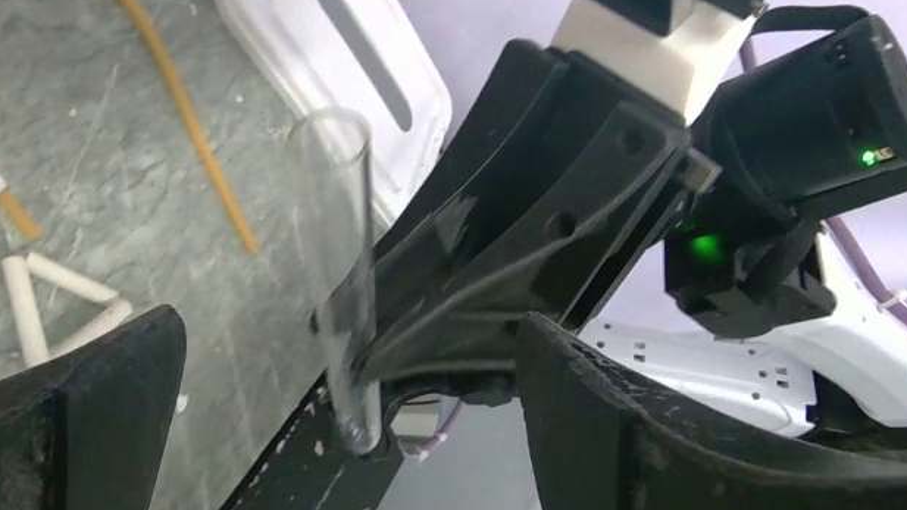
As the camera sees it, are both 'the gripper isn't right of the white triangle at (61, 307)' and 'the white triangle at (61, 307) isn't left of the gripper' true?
no
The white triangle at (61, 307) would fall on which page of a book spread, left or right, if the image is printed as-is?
left
